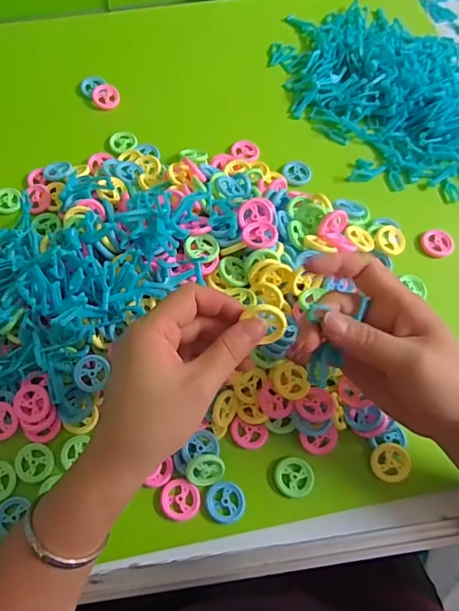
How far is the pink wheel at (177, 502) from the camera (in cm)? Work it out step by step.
Endpoints: (179, 478), (179, 522)
True span ≈ 3.4 cm
Span in the image = 522 − 478 = 44 px
Focal length ≈ 460 px
Distance from the camera = focal length × true span / span in the image = 460 × 3.4 / 44 = 35.5 cm
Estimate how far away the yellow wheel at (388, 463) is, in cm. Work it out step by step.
Endpoints: (369, 463), (411, 463)
True span ≈ 3.4 cm
Span in the image = 411 − 369 = 42 px
Distance from the camera = focal length × true span / span in the image = 460 × 3.4 / 42 = 37.2 cm
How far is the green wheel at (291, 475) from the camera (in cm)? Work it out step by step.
Endpoints: (293, 456), (293, 499)
True span ≈ 3.3 cm
Span in the image = 499 − 456 = 43 px
Distance from the camera = focal length × true span / span in the image = 460 × 3.3 / 43 = 35.3 cm
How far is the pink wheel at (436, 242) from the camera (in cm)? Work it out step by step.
Endpoints: (418, 244), (455, 244)
True span ≈ 3.6 cm
Span in the image = 455 − 418 = 37 px
Distance from the camera = focal length × true span / span in the image = 460 × 3.6 / 37 = 44.8 cm
